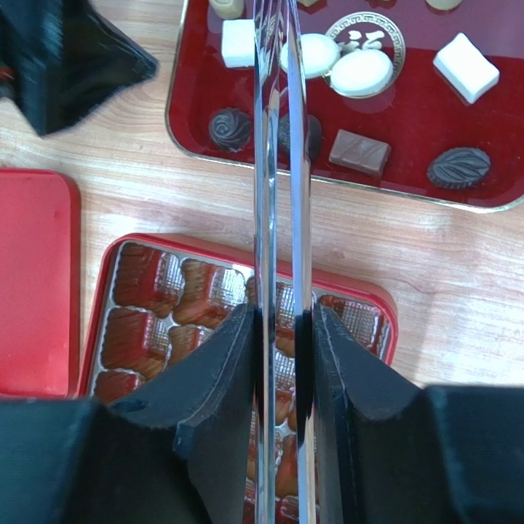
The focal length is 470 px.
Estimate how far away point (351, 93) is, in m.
0.302
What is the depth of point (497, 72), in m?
0.275
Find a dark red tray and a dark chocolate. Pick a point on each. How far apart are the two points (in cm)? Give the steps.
Dark red tray: pixel (522, 33), depth ≈ 28.1 cm
Dark chocolate: pixel (231, 124), depth ≈ 31.0 cm
Difference across the image ≈ 18.5 cm
Depth difference = 31.0 − 28.1 = 2.9 cm
Distance = √(difference across the image² + depth difference²) = √(18.5² + 2.9²) = 18.7 cm
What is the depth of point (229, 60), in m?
0.316
